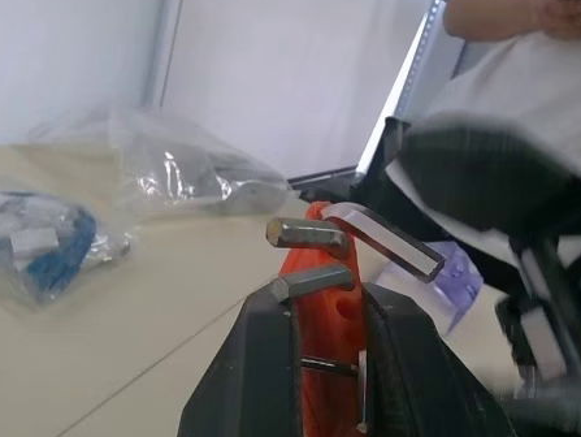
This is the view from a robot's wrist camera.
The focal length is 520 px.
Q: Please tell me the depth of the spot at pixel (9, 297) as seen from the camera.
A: I'd say 39.2 cm.
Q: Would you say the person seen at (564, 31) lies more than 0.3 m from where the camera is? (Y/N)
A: Y.
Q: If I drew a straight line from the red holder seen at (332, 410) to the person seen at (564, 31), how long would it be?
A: They're about 78.7 cm apart.
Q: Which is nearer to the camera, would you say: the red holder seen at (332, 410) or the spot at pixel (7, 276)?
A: It's the red holder seen at (332, 410).
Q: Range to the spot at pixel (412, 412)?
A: It's 6.2 cm away.
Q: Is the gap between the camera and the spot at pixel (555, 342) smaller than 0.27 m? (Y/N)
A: Y.
